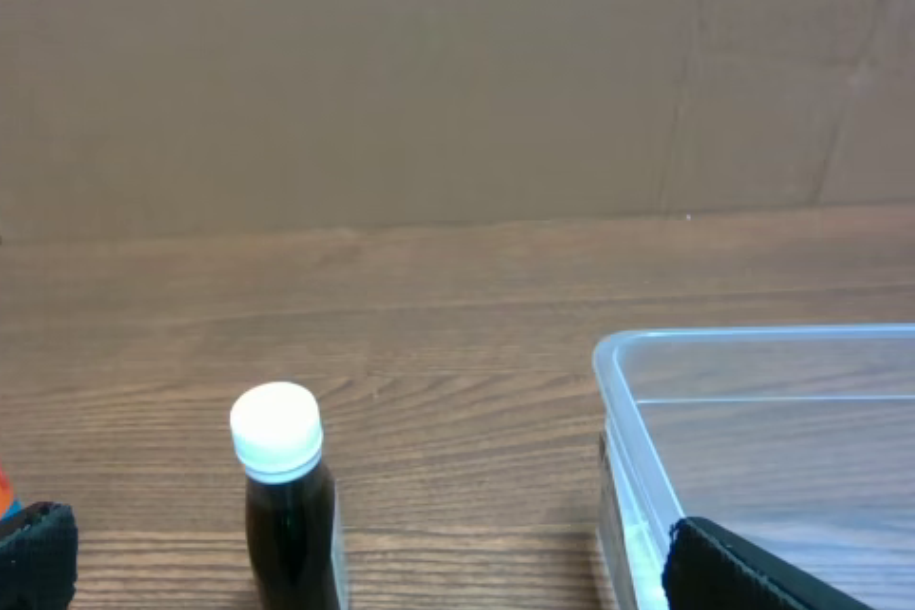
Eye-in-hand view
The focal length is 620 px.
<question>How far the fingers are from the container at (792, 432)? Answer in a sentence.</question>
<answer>The container at (792, 432) lies roughly 25.6 centimetres from the fingertips.</answer>
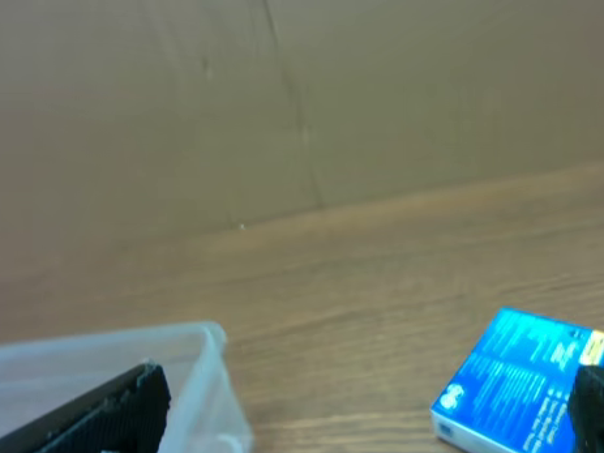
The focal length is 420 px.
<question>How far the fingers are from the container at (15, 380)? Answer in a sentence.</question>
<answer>The container at (15, 380) lies roughly 36.7 centimetres from the fingertips.</answer>
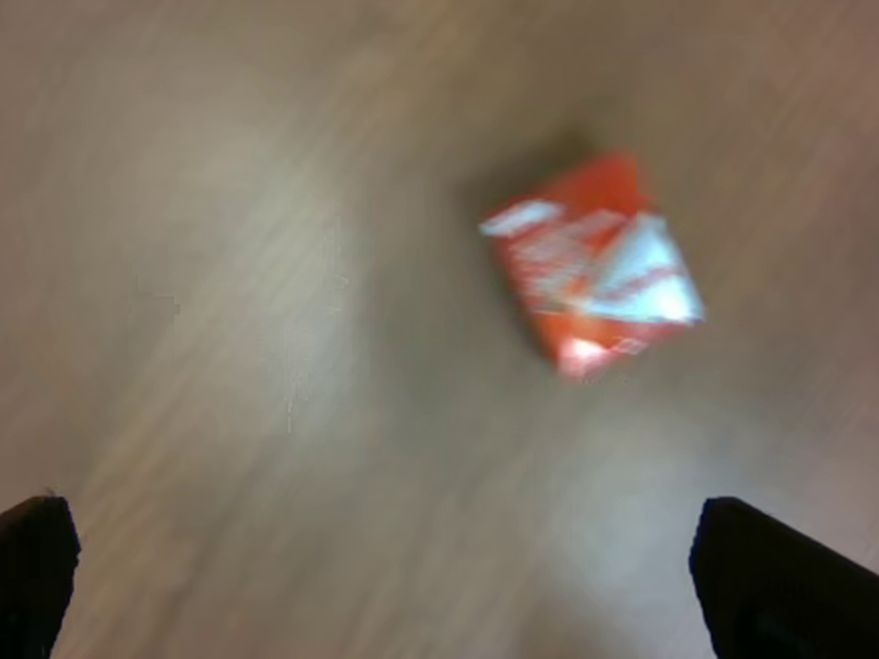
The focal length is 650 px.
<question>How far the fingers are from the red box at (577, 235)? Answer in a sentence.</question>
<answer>The red box lies roughly 22.5 centimetres from the fingertips.</answer>
